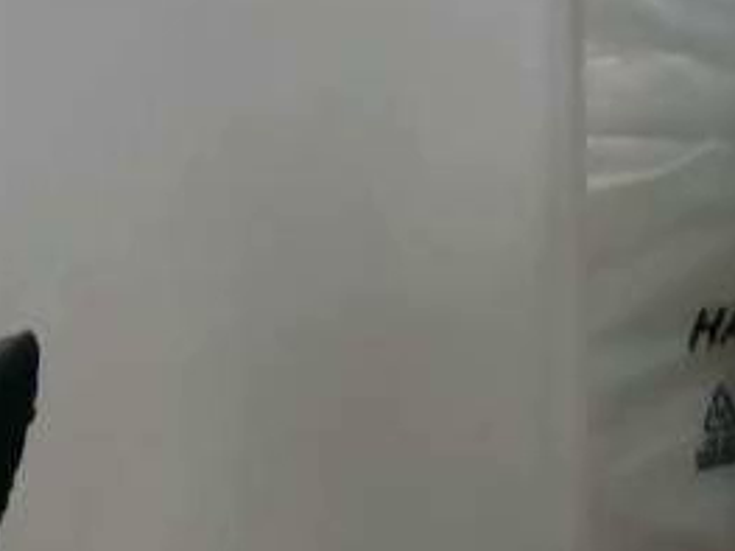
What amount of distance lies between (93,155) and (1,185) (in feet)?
0.150

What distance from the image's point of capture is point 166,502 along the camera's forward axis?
46.6 cm

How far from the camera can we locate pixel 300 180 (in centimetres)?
44.7

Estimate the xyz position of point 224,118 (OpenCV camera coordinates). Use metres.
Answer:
(-0.069, -0.056, 0.438)

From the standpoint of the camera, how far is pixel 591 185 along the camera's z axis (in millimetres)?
442

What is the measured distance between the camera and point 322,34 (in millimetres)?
438

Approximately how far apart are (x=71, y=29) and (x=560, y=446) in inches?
11.52

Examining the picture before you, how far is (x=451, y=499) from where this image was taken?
483 millimetres

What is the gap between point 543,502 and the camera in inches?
19.26

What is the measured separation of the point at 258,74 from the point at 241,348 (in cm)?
10.2

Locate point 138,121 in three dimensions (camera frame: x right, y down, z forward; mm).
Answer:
(-110, -55, 434)

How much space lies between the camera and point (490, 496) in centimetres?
48.5

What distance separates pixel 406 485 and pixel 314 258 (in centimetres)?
10.5

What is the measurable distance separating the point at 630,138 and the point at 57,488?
0.314 meters

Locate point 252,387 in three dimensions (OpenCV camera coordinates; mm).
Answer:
(-59, 43, 461)

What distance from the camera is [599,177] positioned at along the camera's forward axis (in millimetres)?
441

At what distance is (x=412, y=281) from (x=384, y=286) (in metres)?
0.014

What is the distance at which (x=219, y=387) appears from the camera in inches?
18.06
